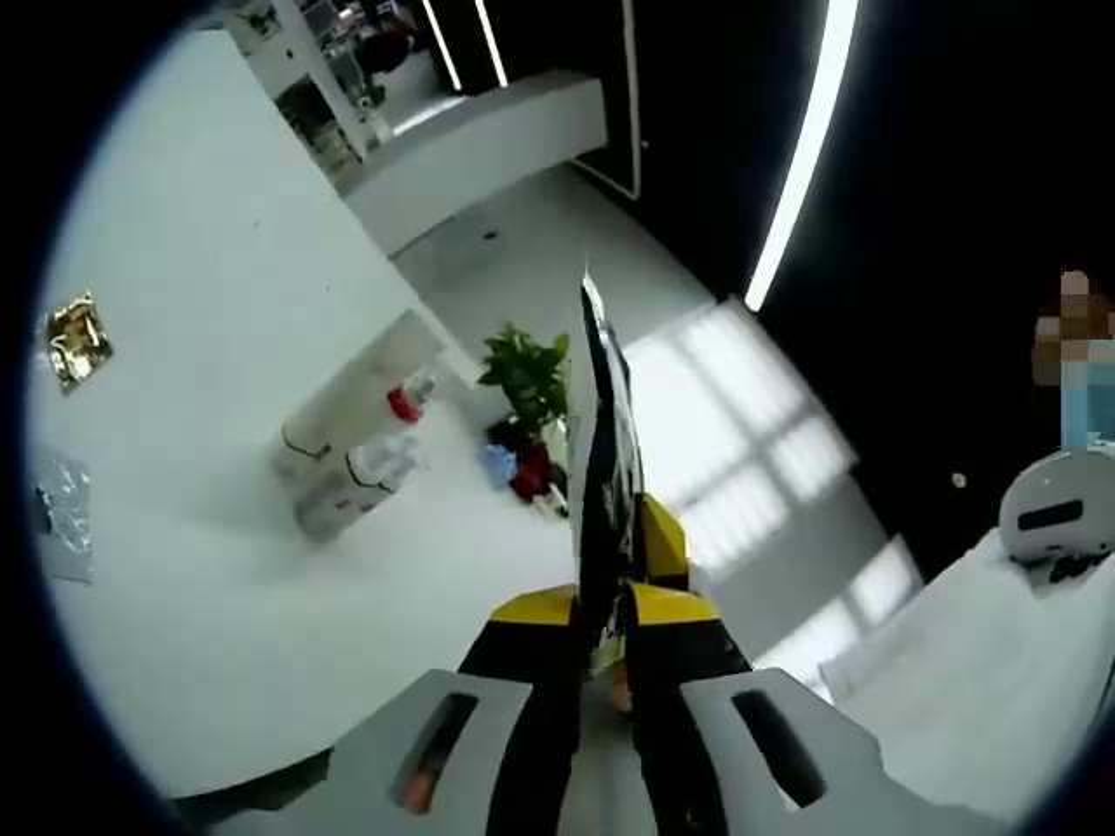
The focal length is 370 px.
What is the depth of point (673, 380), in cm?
251.7
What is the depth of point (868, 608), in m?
1.917
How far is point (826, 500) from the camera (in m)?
2.200
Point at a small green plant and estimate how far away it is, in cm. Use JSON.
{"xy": [544, 404], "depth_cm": 109.3}
